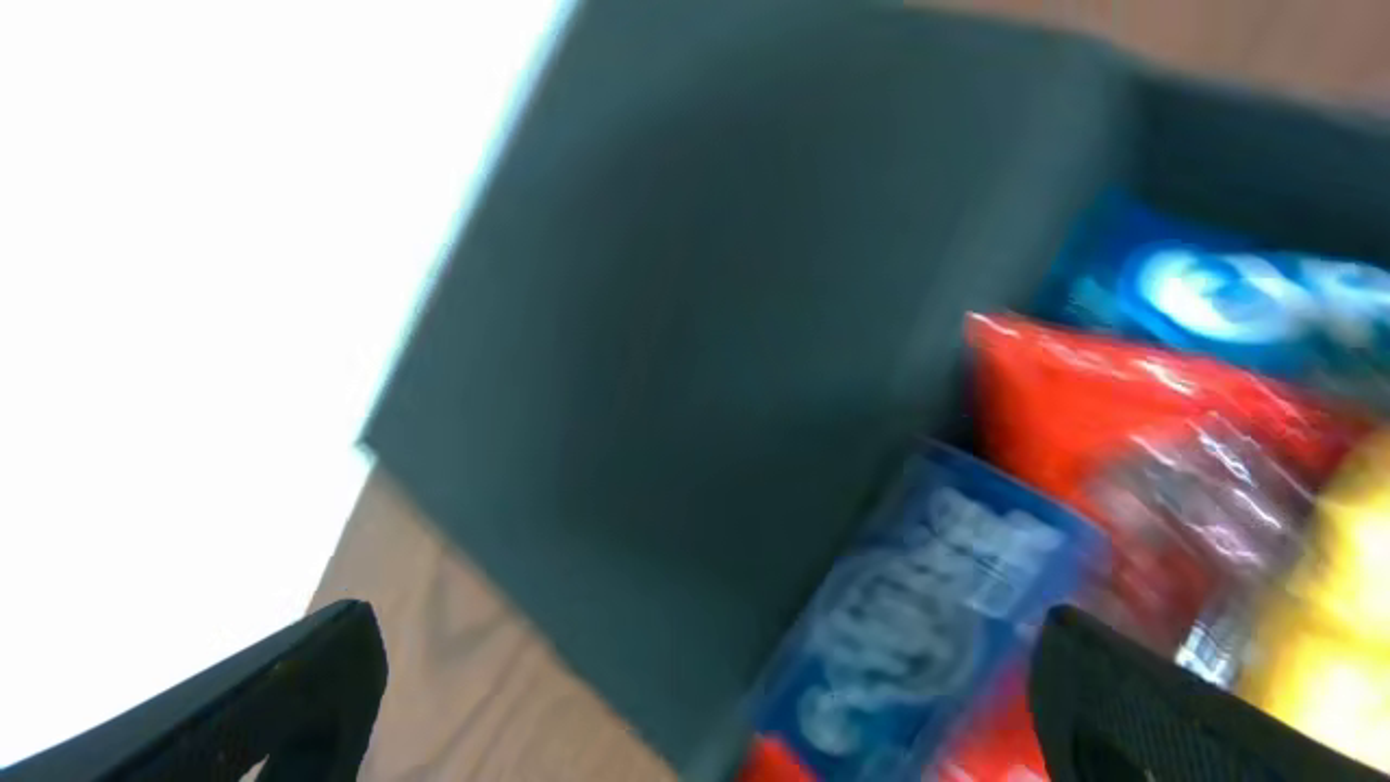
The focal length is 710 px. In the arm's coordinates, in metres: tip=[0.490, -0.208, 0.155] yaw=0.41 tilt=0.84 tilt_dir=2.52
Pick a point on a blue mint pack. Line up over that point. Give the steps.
Blue mint pack: pixel (971, 552)
Where the gripper would land: (864, 612)
Gap right in the picture ≈ 0.024 m
Gap up in the picture ≈ 0.012 m
Picture right, in the arm's axes = (cos(yaw), sin(yaw)) = (cos(0.41), sin(0.41)) = (0.917, 0.399)
Picture up, in the arm's axes = (-sin(yaw), cos(yaw)) = (-0.399, 0.917)
Move = gap right × picture right + gap up × picture up = 0.024 × (0.917, 0.399) + 0.012 × (-0.399, 0.917) = (0.017, 0.021) m
Target = tip + move = (0.490, -0.208) + (0.017, 0.021) = (0.507, -0.187) m
Distance to move = √(0.017² + 0.021²) = 0.027 m
Lined up already (within 0.02 m)? 0.027 ≥ 0.02, so no
